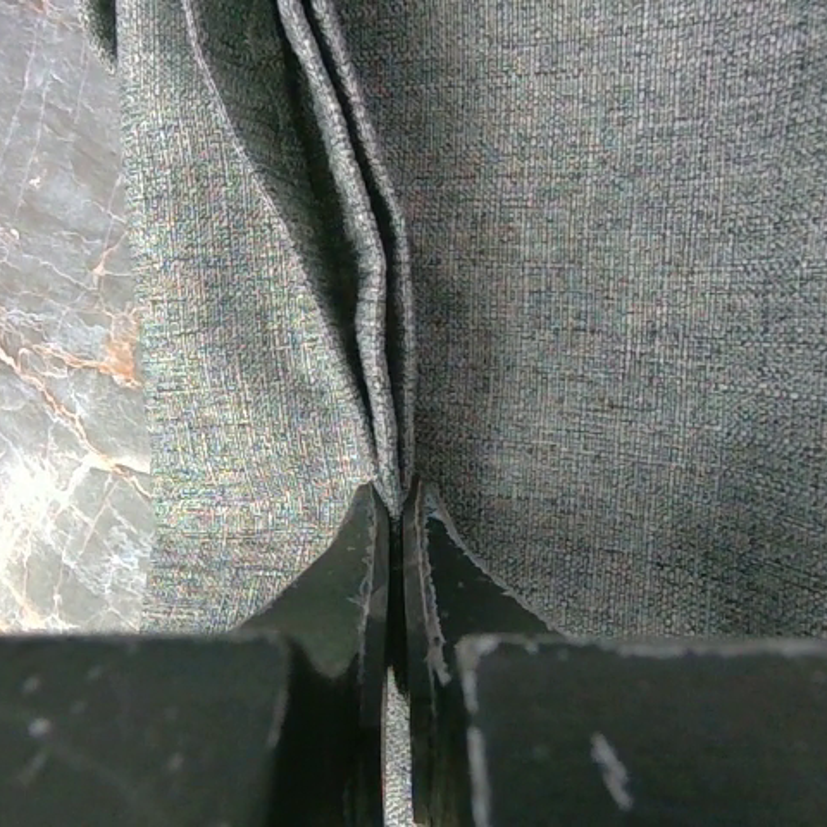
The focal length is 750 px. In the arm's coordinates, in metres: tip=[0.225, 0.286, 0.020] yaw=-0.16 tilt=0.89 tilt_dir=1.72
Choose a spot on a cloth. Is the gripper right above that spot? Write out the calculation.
Cloth: at (541, 228)
Going straight down, the gripper lands at: (414, 493)
Gap right in the image ~ 0.028 m
Gap up in the image ~ 0.053 m
Image right, in the arm's axes = (cos(yaw), sin(yaw)) = (cos(-0.16), sin(-0.16)) = (0.987, -0.159)
Image up, in the arm's axes = (-sin(yaw), cos(yaw)) = (0.159, 0.987)
Move = gap right * image right + gap up * image up = 0.028 * (0.987, -0.159) + 0.053 * (0.159, 0.987) = (0.036, 0.048) m
Target = tip + move = (0.225, 0.286) + (0.036, 0.048) = (0.261, 0.334) m
Distance to move = sqrt(0.036**2 + 0.048**2) = 0.060 m
Lined up (within 0.02 m)? 0.060 >= 0.02, so no
